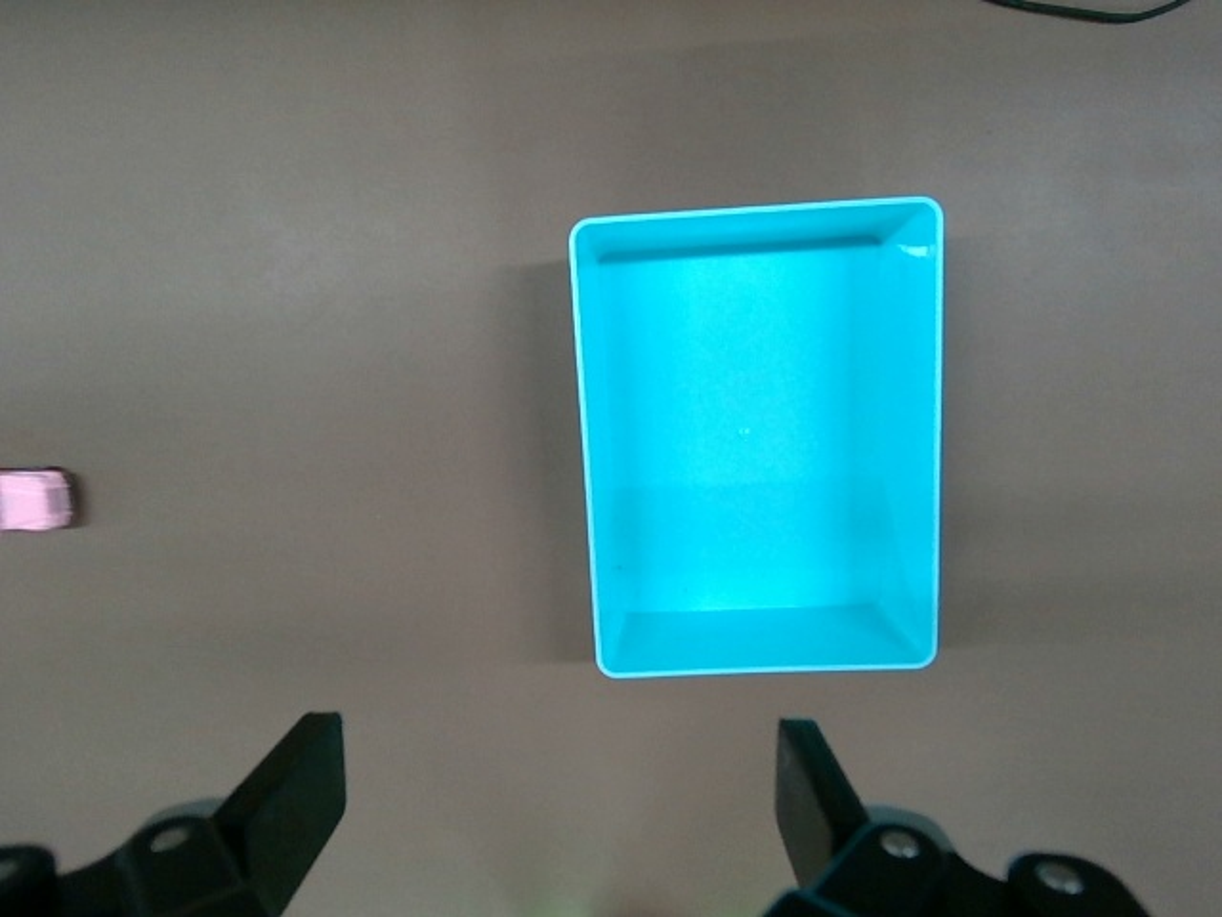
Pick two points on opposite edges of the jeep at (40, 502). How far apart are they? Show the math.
True size ≈ 5.6 cm
Opposite edges: (40, 469), (40, 532)
Apparent size = 532 - 469 = 63 px
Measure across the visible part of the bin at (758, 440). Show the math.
True size ≈ 32.9 cm
Opposite edges: (755, 208), (771, 672)
Apparent size = sqrt((771 - 755)^2 + (672 - 208)^2) = 464 px
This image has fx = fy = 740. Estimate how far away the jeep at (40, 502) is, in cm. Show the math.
Distance = focal length * true size / apparent size = 740 * 5.6 / 63 = 65.8 cm
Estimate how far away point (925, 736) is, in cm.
64.4
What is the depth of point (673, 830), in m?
0.672
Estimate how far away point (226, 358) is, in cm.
62.5
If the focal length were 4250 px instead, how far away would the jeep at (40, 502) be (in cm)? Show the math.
Distance = focal length * true size / apparent size = 4250 * 5.6 / 63 = 377.8 cm
